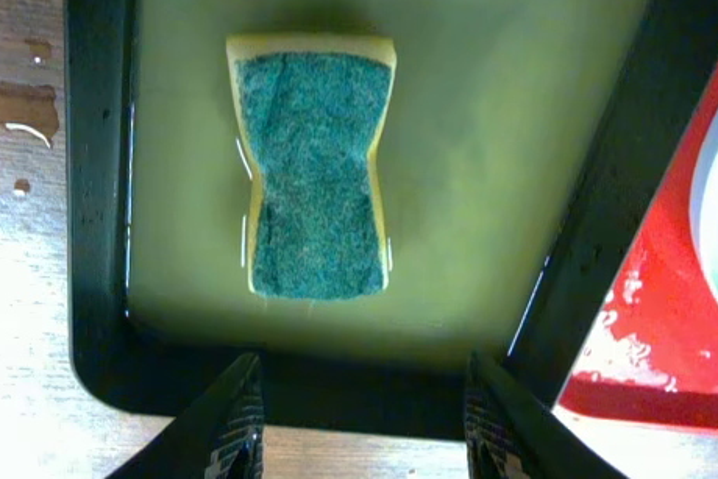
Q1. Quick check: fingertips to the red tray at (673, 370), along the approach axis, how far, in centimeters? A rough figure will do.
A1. Estimated 12 centimeters.

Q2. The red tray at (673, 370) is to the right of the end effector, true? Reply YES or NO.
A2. YES.

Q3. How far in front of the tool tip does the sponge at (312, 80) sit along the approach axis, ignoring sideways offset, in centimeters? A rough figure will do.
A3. 9 centimeters or so.

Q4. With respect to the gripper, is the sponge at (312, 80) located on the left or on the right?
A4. Looks like left.

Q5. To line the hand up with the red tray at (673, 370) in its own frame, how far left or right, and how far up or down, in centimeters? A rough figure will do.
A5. It's 16 centimeters right and 12 centimeters down.

